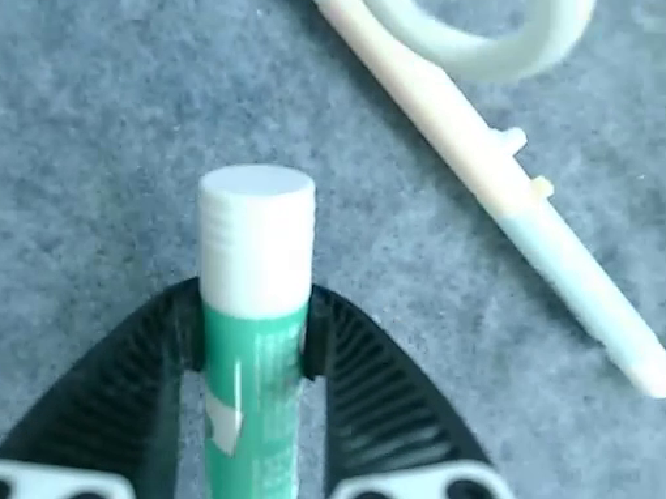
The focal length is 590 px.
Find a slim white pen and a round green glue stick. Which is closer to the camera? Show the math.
Slim white pen: pixel (464, 153), depth ~ 13.1 cm
Round green glue stick: pixel (256, 218), depth ~ 10.3 cm
Comparison: 10.3 < 13.1
Answer: round green glue stick
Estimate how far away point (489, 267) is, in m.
0.144
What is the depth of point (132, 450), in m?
0.082
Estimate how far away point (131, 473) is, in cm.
7.8
